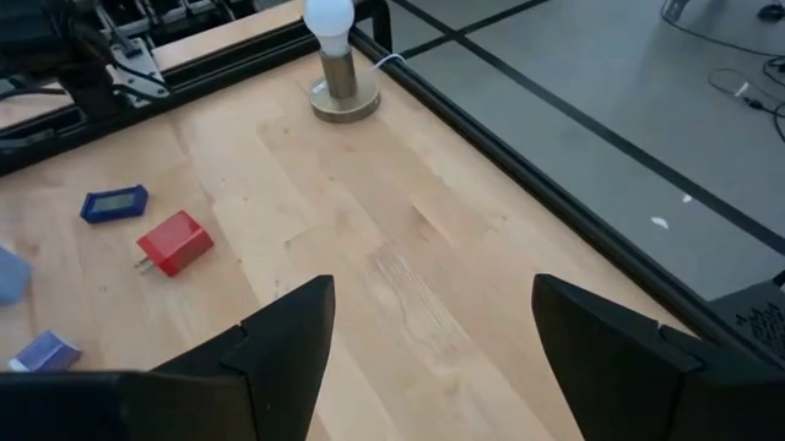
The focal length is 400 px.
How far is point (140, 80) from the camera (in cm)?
56.4
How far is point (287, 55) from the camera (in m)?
0.621
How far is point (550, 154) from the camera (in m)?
1.634
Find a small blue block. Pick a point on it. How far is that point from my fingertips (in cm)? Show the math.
Where the fingertips would meet: at (432, 289), depth ≈ 10.9 cm
Small blue block: at (15, 268), depth ≈ 39.9 cm
Forward = object depth - fingertip depth = 39.9 - 10.9 = 29.0 cm
Right of the fingertips ≈ -39.7 cm
Down from the fingertips ≈ 2.9 cm
Total distance = √(forward² + right² + down²) = √(29.0² + (-39.7)² + 2.9²) = 49.2 cm
